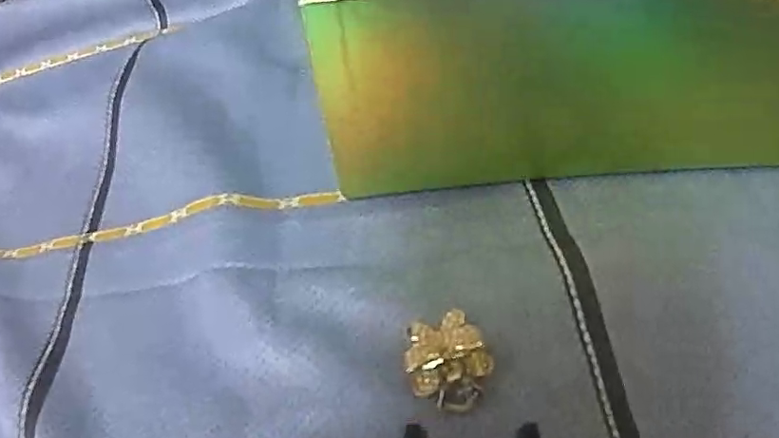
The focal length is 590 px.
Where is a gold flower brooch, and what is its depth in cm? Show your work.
Position in the image: (448, 359)
Edge pixels: (433, 324), (466, 410)
Apparent size = sqrt((466 - 433)**2 + (410 - 324)**2) = 92 px
Physical size ~ 2.3 cm
Depth = focal length * physical size / apparent size = 590 * 2.3 / 92 = 14.8 cm
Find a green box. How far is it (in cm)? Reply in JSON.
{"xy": [657, 107], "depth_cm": 16.5}
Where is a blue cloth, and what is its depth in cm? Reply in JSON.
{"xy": [182, 297], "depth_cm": 16.6}
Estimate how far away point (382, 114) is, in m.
0.158
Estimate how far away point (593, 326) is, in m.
0.159
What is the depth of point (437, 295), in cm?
16.5
